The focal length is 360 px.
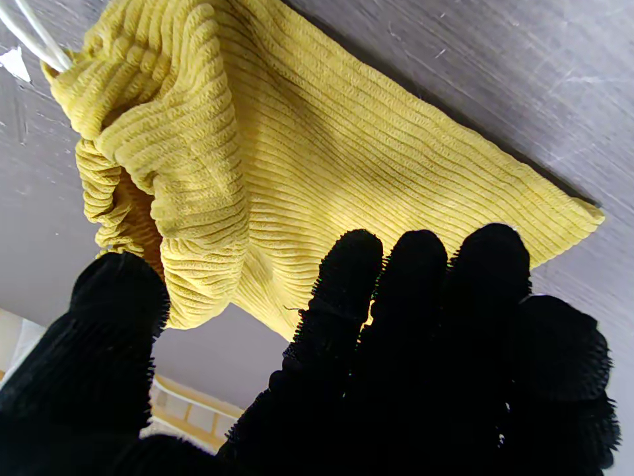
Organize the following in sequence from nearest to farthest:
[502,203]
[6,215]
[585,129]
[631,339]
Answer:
[585,129]
[502,203]
[631,339]
[6,215]

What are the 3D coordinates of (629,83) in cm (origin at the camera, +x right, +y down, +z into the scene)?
(9.0, -4.4, 10.0)

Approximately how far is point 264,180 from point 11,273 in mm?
329

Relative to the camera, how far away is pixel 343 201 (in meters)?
0.161

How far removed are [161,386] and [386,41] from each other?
1.723 feet

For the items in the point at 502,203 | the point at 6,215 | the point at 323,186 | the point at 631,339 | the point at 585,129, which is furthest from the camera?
the point at 6,215

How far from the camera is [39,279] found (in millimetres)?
341

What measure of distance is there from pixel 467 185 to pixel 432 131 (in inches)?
1.06

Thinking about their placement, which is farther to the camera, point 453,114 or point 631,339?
point 631,339

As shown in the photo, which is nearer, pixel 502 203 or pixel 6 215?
pixel 502 203

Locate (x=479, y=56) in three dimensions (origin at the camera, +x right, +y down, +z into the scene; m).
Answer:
(0.049, -0.054, 0.107)

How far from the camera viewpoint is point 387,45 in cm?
11.2

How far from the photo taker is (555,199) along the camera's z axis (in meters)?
0.128

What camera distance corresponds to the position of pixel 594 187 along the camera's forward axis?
0.126 meters

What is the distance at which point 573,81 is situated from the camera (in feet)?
0.341

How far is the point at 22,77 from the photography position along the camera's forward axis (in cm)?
16.5

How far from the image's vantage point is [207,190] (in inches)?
4.98

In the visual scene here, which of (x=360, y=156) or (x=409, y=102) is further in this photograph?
(x=360, y=156)

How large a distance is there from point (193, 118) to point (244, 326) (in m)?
0.215

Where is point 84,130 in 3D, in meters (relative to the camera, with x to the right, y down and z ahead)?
(-0.073, -0.034, 0.120)

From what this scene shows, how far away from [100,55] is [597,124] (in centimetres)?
15.4

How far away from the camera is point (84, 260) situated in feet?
0.930

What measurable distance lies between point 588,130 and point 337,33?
0.086 metres
